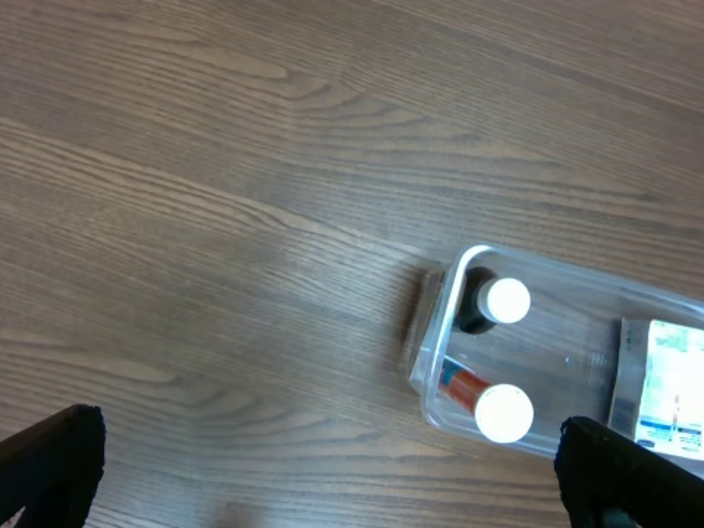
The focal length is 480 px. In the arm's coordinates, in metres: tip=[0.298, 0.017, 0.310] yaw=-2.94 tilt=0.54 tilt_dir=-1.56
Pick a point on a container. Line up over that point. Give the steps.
Container: pixel (547, 354)
Going straight down, the gripper lands at: (287, 331)
Gap right in the picture ≈ 0.236 m
Gap up in the picture ≈ -0.020 m
Picture right, in the arm's axes = (cos(yaw), sin(yaw)) = (cos(-2.94), sin(-2.94)) = (-0.980, -0.200)
Picture up, in the arm's axes = (-sin(yaw), cos(yaw)) = (0.200, -0.980)
Move = gap right * picture right + gap up * picture up = 0.236 * (-0.980, -0.200) + (-0.020) * (0.200, -0.980) = (-0.235, -0.028) m
Target = tip + move = (0.298, 0.017) + (-0.235, -0.028) = (0.063, -0.011) m
Distance to move = sqrt((-0.235)^2 + (-0.028)^2) = 0.237 m
Lined up to begin with (within 0.02 m)? 0.237 >= 0.02, so no
